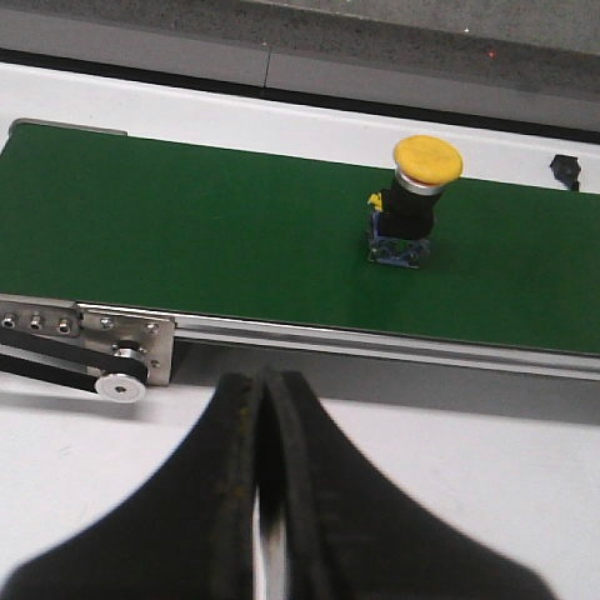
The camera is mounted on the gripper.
If the camera were level and pointing due north, would the yellow button at <428, 159> be toward the west or east?
east
If you were moving the yellow button at <428, 159> instead, would you move it left or right, as the camera sees it, to put it dead centre?
left
